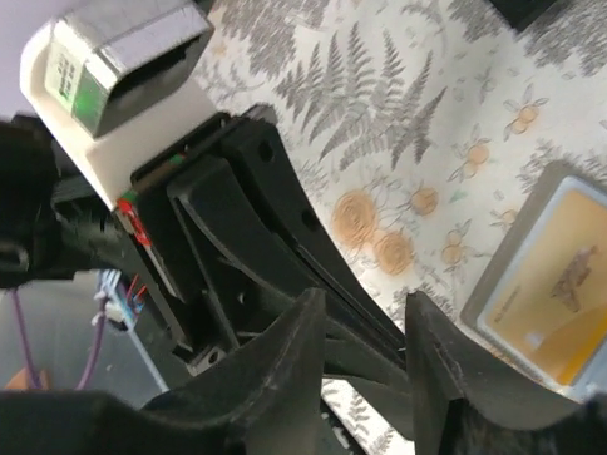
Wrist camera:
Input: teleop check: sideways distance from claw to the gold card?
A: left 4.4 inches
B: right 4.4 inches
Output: B
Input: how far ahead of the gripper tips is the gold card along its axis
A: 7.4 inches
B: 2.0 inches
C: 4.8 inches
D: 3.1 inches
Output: D
